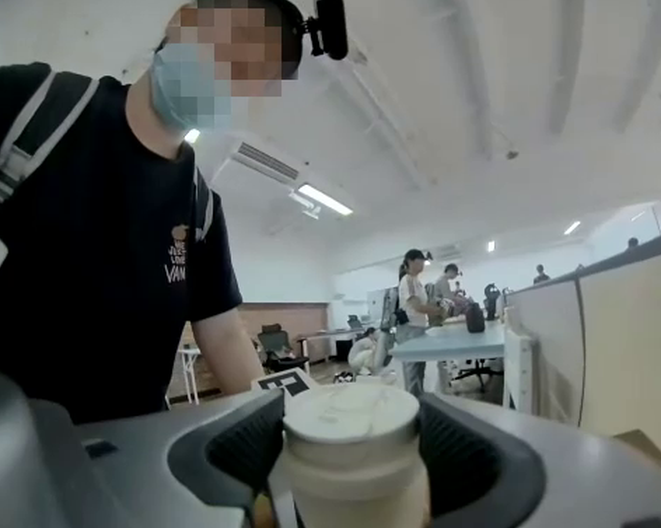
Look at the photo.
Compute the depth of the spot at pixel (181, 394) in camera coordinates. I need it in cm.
Its depth is about 251.5 cm.

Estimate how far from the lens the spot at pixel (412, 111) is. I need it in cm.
I'd estimate 248.9 cm.

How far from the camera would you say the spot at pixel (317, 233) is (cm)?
The depth is 523.6 cm.

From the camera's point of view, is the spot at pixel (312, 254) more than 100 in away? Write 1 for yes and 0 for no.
1

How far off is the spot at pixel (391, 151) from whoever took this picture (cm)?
Somewhere near 320.4 cm.

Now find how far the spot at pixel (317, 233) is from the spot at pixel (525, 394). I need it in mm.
It's about 5057 mm.

